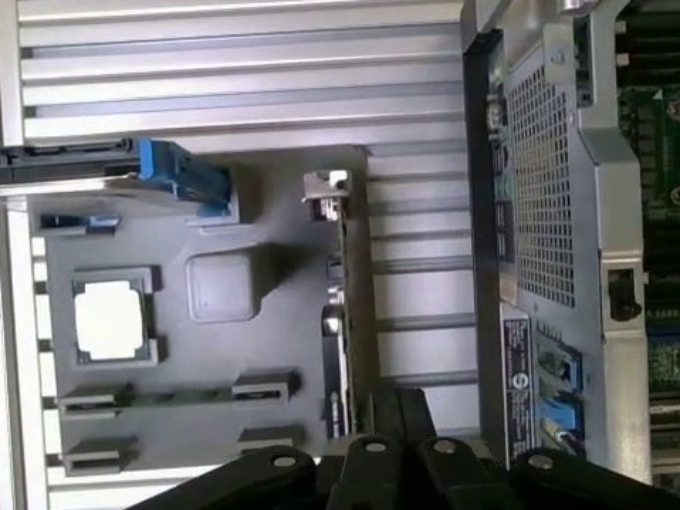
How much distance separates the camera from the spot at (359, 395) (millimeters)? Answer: ~376 millimeters
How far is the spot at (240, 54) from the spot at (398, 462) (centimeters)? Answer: ~32.9 centimeters
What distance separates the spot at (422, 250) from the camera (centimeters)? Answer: ~37.8 centimeters
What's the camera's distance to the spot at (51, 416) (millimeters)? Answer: ~390 millimeters
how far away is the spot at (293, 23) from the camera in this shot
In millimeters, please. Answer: ~373 millimeters
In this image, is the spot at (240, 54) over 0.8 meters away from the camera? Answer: no
